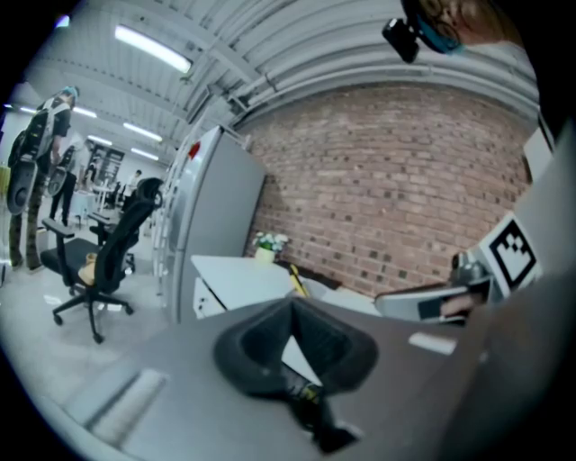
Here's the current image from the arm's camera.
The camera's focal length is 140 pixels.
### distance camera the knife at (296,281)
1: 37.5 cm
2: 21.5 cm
1

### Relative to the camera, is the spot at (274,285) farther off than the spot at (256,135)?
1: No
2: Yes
1

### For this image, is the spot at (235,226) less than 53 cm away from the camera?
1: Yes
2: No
2

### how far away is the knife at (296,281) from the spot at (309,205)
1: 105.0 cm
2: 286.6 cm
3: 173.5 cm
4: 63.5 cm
4

